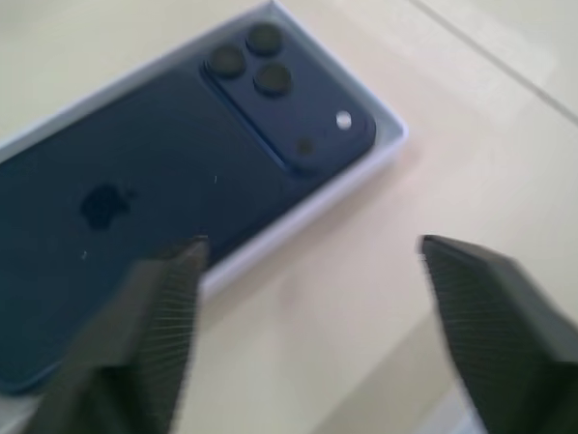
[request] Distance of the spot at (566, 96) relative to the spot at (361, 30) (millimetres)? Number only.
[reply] 114
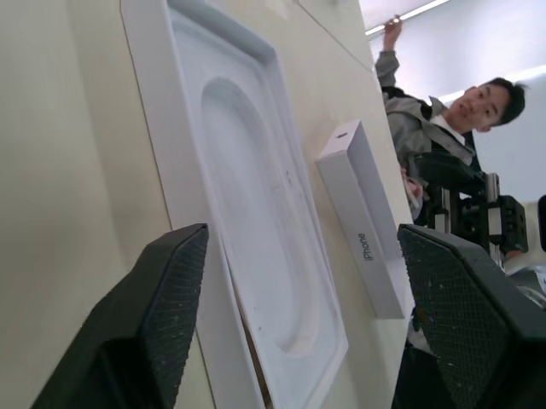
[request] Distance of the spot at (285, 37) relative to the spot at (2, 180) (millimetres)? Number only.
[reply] 254
